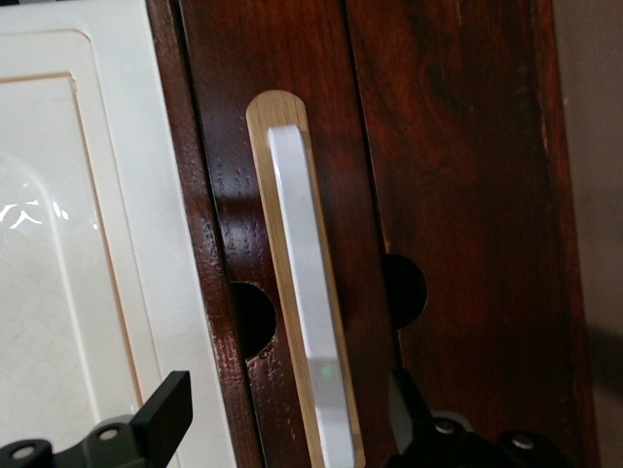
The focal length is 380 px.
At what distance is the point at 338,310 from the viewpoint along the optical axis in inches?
7.26

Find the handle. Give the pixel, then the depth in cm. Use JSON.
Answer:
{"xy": [307, 293], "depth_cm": 16.1}

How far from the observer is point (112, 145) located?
17.8 cm

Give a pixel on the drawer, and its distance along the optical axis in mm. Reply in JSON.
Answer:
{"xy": [458, 195], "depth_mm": 192}

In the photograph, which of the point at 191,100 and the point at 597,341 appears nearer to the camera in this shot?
the point at 191,100

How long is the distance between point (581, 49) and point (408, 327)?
158mm

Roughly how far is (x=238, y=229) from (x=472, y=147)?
12.5 cm

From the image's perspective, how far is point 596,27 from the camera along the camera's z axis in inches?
6.79

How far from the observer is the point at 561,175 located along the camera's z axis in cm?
19.5

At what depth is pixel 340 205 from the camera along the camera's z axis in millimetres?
187

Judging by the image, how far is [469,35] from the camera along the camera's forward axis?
7.28 inches

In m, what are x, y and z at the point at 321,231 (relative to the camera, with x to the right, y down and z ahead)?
(0.003, -0.003, 0.164)

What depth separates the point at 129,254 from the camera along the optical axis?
0.184m

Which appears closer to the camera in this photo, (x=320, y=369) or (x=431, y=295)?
(x=320, y=369)

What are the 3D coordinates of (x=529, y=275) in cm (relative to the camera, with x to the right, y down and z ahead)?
(11.5, 1.9, 20.1)

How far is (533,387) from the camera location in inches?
8.18

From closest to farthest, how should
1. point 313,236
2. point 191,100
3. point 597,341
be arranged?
point 313,236 < point 191,100 < point 597,341

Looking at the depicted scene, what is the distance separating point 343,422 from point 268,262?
0.082m

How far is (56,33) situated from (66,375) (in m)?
0.162
